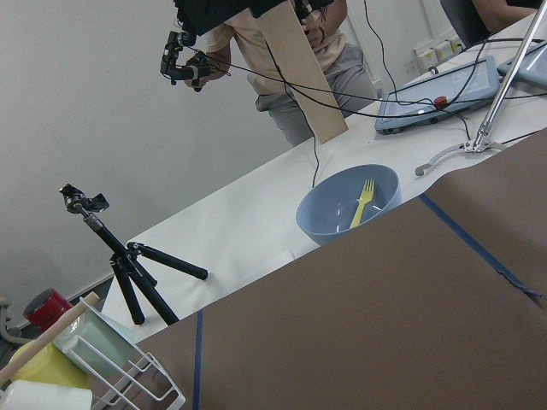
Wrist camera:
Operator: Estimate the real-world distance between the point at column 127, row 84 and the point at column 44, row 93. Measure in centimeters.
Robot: Best guess: 45cm.
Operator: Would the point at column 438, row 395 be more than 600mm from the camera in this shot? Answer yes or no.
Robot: No
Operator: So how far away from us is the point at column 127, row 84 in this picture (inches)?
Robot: 88in from the camera.
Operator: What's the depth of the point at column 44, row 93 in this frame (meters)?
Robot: Roughly 2.20m from the viewpoint.
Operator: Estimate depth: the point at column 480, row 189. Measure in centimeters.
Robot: Looks like 55cm.
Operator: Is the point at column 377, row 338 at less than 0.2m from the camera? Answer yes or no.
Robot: No
